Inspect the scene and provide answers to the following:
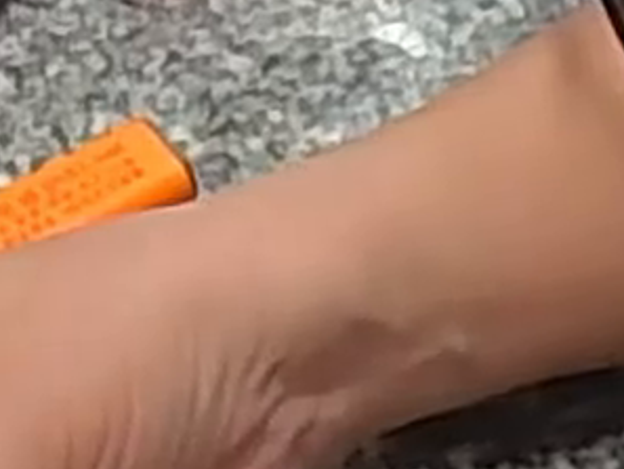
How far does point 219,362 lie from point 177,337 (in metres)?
0.010

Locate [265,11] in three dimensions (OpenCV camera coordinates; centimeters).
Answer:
(-1.2, -5.7, 41.9)

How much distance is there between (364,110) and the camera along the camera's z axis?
0.402 m

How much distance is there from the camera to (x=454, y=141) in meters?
0.316

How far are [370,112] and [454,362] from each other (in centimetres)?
11.0

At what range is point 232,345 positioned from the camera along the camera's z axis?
0.865 feet

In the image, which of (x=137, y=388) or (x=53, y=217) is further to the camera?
(x=53, y=217)

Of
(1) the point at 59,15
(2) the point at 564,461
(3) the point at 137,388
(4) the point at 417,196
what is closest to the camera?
(3) the point at 137,388

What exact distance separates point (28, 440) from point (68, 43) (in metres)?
0.190

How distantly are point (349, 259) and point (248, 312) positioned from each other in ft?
0.076

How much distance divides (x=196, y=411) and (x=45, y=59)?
16.9cm

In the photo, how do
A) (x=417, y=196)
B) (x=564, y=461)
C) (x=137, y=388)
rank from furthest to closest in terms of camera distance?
1. (x=564, y=461)
2. (x=417, y=196)
3. (x=137, y=388)

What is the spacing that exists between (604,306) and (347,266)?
0.210 ft

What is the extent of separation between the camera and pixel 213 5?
16.49 inches

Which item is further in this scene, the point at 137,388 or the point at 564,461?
the point at 564,461

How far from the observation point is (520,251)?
30.8 cm

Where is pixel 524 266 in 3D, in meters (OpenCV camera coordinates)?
(0.038, 0.006, 0.308)

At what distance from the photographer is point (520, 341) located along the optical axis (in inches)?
12.32

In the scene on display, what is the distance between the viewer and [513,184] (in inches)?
12.19

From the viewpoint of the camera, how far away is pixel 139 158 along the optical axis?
1.221ft

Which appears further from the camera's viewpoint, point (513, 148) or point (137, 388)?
point (513, 148)

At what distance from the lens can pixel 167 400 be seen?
25.4 cm

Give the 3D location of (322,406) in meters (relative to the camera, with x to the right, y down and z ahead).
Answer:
(0.002, 0.029, 0.286)
